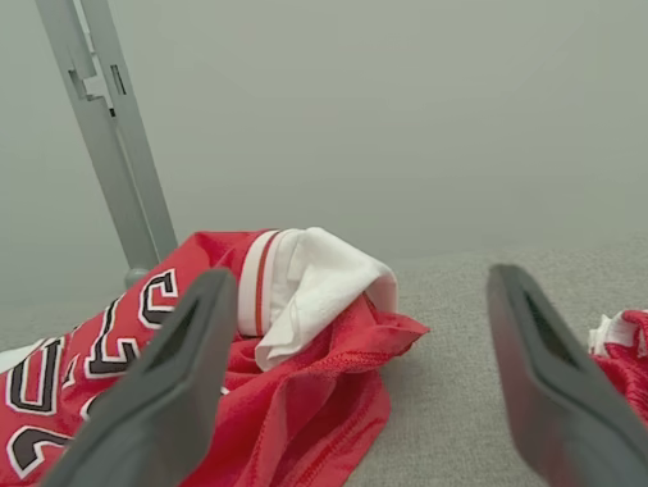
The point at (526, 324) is 165 millimetres above the table.
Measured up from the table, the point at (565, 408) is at 163 millimetres.
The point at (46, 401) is 43 millimetres above the table.
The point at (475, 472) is 0 millimetres above the table.
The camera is 218 millimetres above the table.
